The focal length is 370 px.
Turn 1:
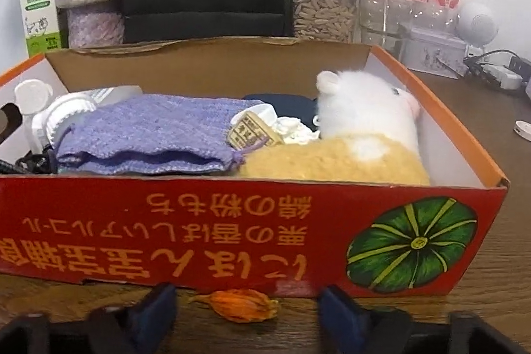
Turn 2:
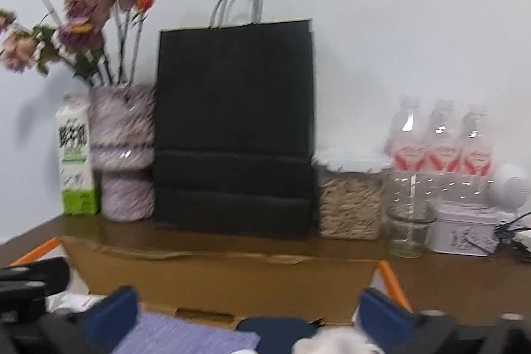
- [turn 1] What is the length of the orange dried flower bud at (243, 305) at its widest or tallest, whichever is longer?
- 1.2 inches
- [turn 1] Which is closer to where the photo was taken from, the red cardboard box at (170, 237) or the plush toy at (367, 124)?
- The red cardboard box
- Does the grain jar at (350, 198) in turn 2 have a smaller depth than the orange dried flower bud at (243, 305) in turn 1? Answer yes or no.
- No
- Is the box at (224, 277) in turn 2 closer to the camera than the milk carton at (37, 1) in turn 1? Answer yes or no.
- Yes
